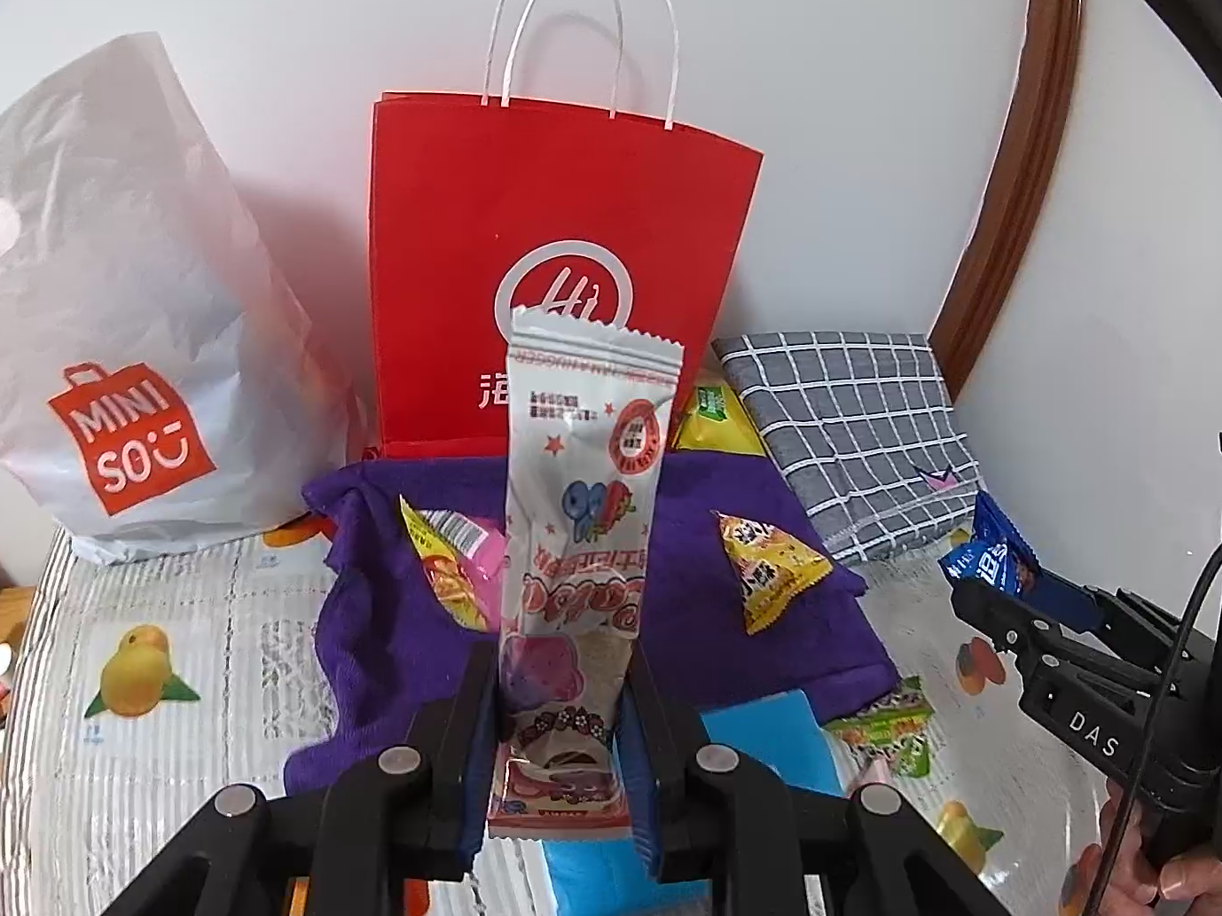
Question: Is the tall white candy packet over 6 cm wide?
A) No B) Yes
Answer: A

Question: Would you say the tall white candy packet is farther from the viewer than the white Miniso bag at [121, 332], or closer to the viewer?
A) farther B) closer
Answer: B

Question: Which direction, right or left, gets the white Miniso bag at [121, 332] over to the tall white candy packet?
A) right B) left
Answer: A

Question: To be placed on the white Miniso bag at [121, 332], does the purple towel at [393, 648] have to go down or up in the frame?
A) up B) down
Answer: A

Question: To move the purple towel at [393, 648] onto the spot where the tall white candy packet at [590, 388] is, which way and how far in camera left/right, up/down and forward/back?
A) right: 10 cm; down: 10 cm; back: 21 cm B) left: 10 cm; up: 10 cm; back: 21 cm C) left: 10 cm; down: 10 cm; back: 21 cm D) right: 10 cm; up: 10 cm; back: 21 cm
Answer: D

